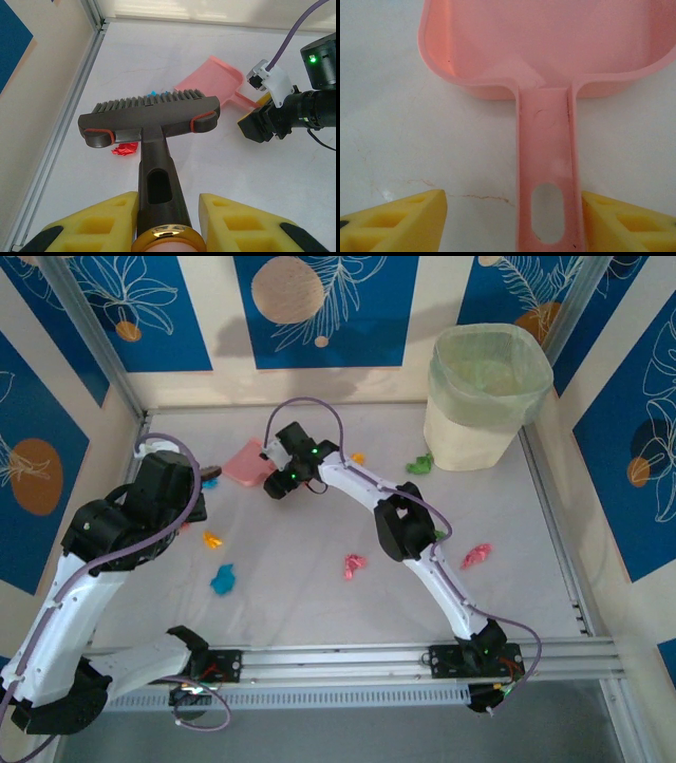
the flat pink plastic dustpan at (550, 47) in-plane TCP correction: Right: 0.03 meters, up: 0.06 meters.
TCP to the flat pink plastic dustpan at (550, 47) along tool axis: 0.07 meters.
